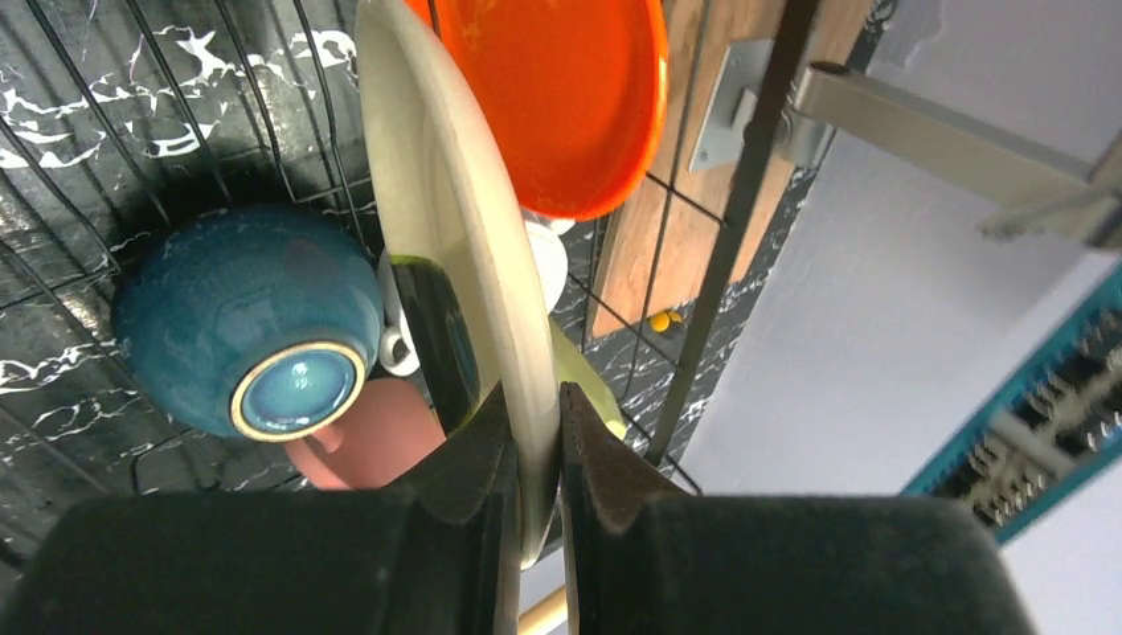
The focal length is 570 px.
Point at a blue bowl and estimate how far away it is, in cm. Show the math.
Position in the image: (246, 311)
Opposite edges: (168, 411), (344, 235)
Size in the image = √((344 − 168)² + (411 − 235)²) = 249 px
Physical size ≈ 11.0 cm
Depth = focal length × physical size ÷ size in the image = 570 × 11.0 ÷ 249 = 25.2 cm
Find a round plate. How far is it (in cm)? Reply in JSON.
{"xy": [410, 142], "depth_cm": 17.6}
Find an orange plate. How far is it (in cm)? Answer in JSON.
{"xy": [559, 58], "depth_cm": 22.5}
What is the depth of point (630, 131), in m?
0.21
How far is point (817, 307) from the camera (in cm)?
68.9
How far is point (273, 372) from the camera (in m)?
0.24
